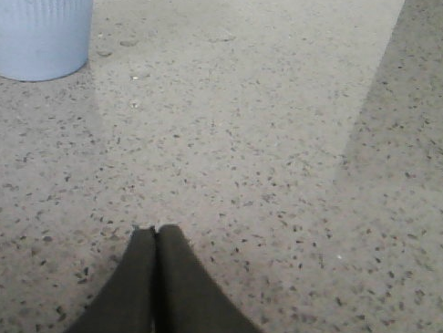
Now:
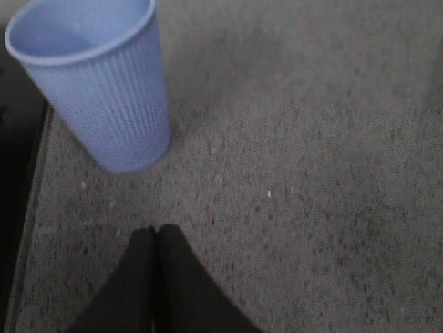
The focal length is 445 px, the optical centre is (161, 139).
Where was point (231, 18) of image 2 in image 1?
out of view
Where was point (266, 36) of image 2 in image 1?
out of view
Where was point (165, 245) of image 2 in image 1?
on the gripper
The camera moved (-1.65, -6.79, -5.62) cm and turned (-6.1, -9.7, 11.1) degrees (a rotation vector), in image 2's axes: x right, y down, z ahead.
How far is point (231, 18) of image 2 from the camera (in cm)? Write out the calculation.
Match in image 1: out of view, so can't triangulate
Estimated depth ≈ 40.9 cm
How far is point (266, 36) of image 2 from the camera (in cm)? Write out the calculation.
Match in image 1: out of view, so can't triangulate
Estimated depth ≈ 37.6 cm
